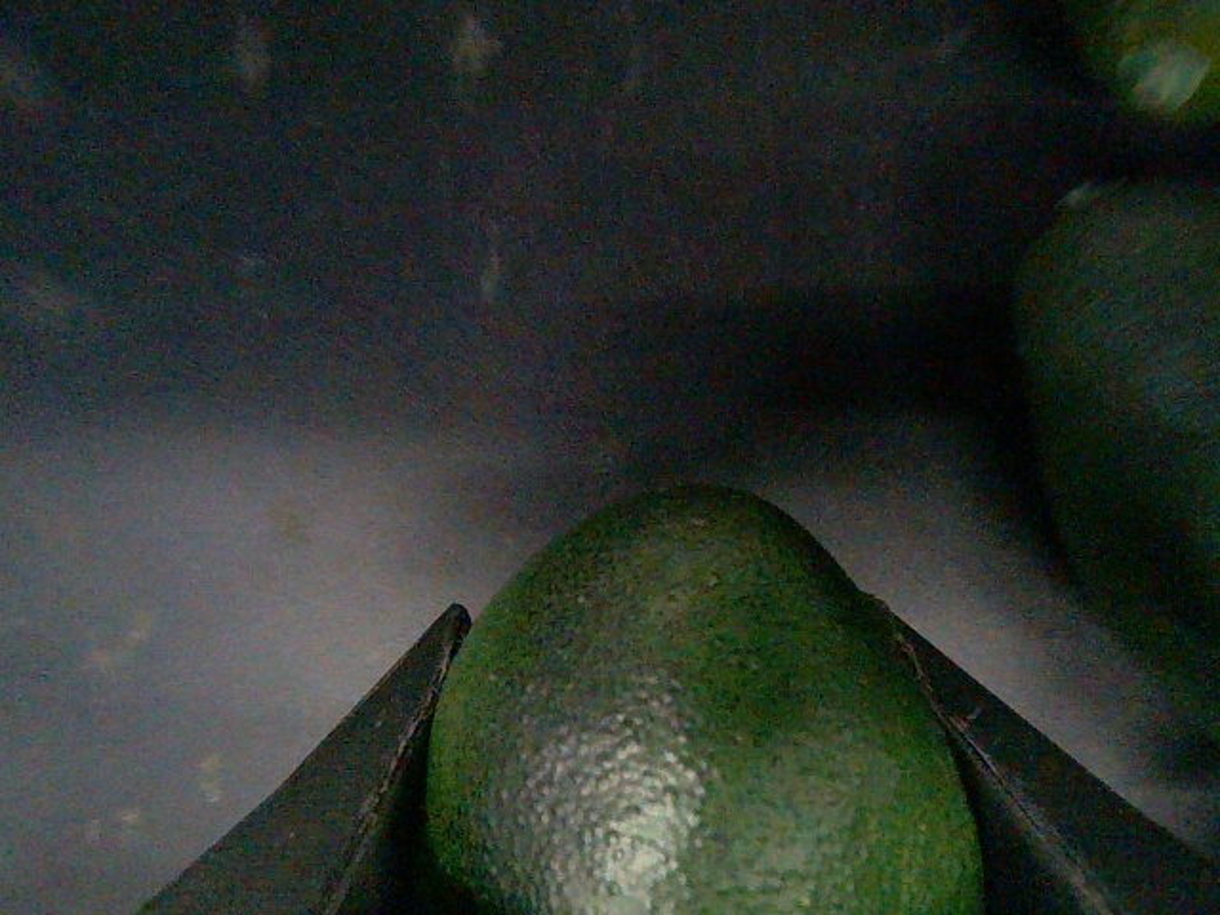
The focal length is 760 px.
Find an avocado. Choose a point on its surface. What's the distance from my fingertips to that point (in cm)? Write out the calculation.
Where the fingertips would meet: at (670, 636), depth ≈ 10.0 cm
Avocado: at (683, 723), depth ≈ 6.4 cm
Forward = object depth − fingertip depth = 6.4 − 10.0 = -3.6 cm
Right of the fingertips ≈ -0.2 cm
Down from the fingertips ≈ -0.1 cm
Distance = √(forward² + right² + down²) = √((-3.6)² + (-0.2)² + (-0.1)²) = 3.6 cm
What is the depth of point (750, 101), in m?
0.131
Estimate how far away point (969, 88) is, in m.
0.131
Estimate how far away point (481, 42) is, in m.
0.133
